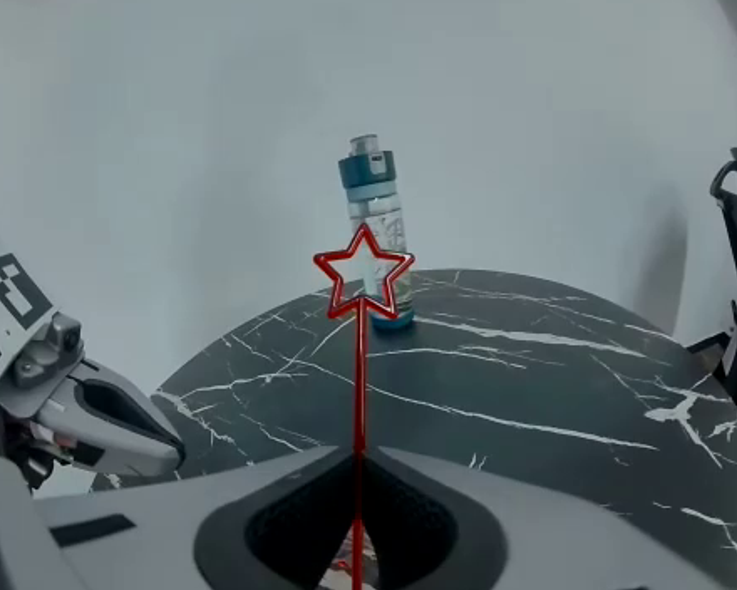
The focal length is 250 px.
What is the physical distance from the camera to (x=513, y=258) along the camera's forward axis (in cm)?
67.5

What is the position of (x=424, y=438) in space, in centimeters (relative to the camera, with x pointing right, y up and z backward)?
(5.1, -12.8, -20.3)

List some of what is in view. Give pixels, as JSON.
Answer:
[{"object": "red stick", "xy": [360, 331]}]

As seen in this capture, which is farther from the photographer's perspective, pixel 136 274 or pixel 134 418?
pixel 136 274

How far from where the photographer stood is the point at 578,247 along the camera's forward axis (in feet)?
2.148

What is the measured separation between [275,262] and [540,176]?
0.745 metres

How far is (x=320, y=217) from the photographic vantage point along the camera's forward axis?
24.39 inches

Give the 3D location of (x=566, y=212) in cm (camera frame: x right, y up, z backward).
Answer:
(56.9, 25.1, -61.5)

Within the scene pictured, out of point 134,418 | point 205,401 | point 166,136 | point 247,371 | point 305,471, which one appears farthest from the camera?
point 166,136

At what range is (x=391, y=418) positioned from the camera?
0.232 metres

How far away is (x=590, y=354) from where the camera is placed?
24.2cm

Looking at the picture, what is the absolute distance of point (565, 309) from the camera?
0.333m

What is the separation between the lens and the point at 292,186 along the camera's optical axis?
1.942 ft

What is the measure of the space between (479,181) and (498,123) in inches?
6.20

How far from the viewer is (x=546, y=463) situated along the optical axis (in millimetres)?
153

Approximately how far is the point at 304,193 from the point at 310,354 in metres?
0.423

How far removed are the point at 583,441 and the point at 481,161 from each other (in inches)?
24.69

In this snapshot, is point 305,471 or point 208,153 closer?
point 305,471
